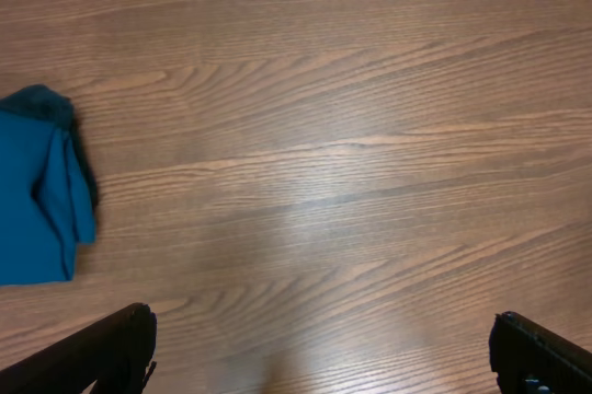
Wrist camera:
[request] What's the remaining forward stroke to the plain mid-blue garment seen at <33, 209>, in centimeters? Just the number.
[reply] 21.7
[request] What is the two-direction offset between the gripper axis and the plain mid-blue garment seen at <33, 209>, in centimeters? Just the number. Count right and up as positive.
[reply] [-27.1, -8.2]
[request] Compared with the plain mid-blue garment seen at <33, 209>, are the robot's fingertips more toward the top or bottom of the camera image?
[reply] bottom
